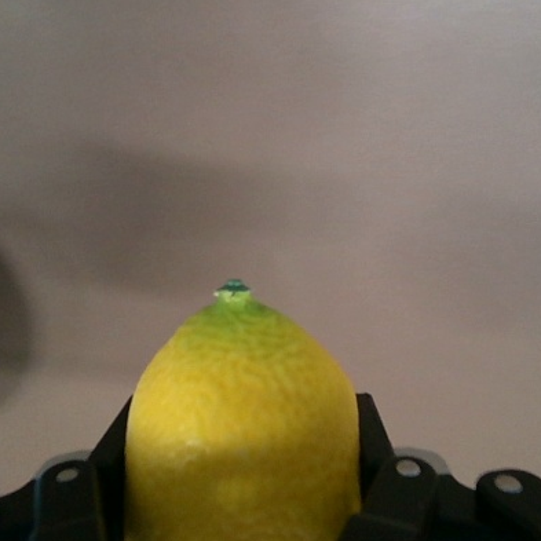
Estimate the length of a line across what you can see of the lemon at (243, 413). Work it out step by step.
Actual span ≈ 5.3 cm
Opposite edges: (130, 413), (357, 413)
Apparent span = 357 − 130 = 227 px
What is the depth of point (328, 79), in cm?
27.1
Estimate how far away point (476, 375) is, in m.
0.34
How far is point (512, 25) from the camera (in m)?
0.26
